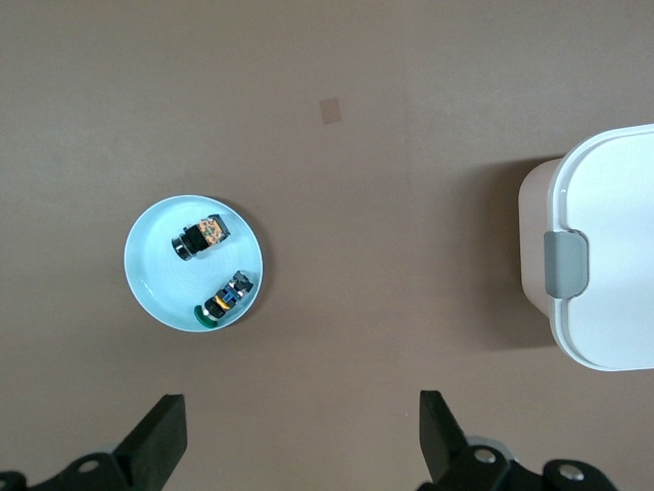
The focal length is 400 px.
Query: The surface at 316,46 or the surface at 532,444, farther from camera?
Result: the surface at 532,444
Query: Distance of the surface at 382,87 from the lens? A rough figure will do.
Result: roughly 0.50 m
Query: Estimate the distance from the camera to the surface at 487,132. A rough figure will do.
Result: roughly 0.50 m
